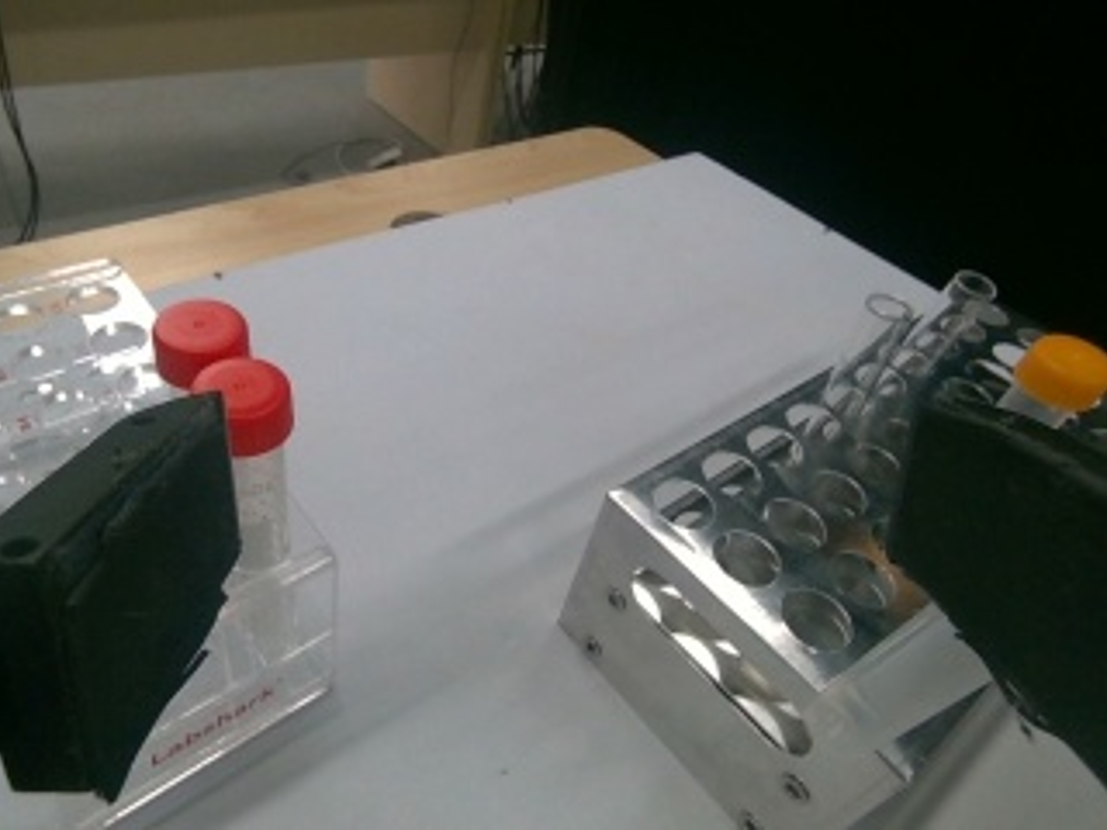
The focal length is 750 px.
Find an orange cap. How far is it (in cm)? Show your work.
Position in the image: (1067, 371)
Opposite edges: (1044, 404), (1085, 343)
Span in pixels = sqrt((1085 - 1044)^2 + (404 - 343)^2) = 73 px
Physical span: about 2.0 cm
Depth = focal length * physical span / span in pixels = 750 * 2.0 / 73 = 20.5 cm
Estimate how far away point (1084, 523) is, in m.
0.07
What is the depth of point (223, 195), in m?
1.77
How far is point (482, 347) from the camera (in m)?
0.38
